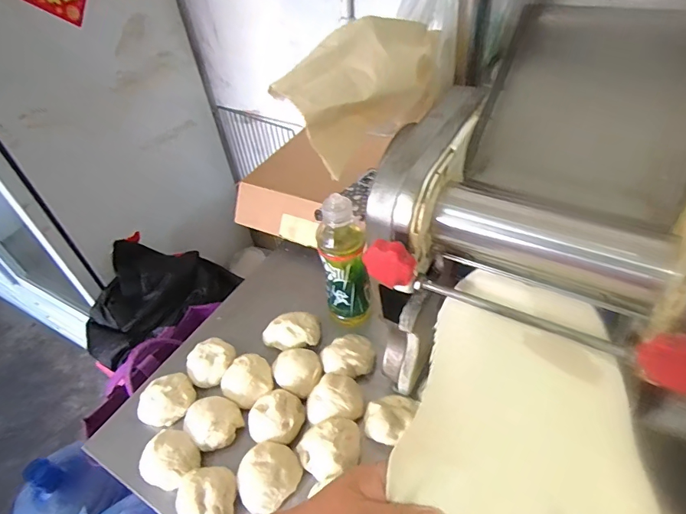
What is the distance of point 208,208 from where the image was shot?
1426 millimetres

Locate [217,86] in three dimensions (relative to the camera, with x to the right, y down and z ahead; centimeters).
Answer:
(-35.1, -48.0, 123.2)

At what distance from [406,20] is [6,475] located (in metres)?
1.677

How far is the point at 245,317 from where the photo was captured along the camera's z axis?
0.739 m

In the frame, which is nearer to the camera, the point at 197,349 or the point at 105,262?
the point at 197,349

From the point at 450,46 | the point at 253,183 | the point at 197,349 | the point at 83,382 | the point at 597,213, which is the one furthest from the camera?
the point at 83,382

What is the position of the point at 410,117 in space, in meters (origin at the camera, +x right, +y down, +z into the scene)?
(0.071, -0.147, 0.463)

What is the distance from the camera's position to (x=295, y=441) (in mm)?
563

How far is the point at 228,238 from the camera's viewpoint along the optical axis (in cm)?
145.1

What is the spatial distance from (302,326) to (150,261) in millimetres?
615

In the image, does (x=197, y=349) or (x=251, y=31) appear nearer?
(x=197, y=349)

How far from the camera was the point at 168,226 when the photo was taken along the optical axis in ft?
4.345

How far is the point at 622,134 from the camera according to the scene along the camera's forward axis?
16.09 inches

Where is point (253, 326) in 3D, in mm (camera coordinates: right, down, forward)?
(-150, 116, 737)

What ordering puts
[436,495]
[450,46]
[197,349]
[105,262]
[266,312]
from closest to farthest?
[436,495] < [450,46] < [197,349] < [266,312] < [105,262]

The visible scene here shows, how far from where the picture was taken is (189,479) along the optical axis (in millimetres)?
534

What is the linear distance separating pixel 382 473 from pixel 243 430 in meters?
0.328

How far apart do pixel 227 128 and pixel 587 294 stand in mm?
1175

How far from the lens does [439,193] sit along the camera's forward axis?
0.384 meters

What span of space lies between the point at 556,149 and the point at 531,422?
25.7cm

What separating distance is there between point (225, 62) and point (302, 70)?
3.061 feet

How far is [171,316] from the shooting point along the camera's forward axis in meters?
1.072
